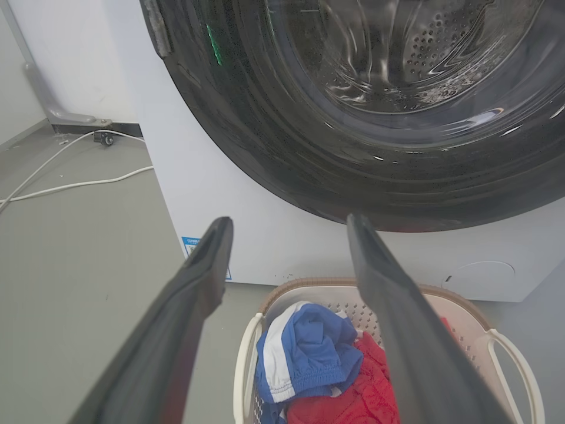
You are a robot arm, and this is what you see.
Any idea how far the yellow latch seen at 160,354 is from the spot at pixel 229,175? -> I don't see a yellow latch.
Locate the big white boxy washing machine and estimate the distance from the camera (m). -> 206,194, 0.406 m
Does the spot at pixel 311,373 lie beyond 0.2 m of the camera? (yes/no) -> yes
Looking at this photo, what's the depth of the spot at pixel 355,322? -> 0.449 m
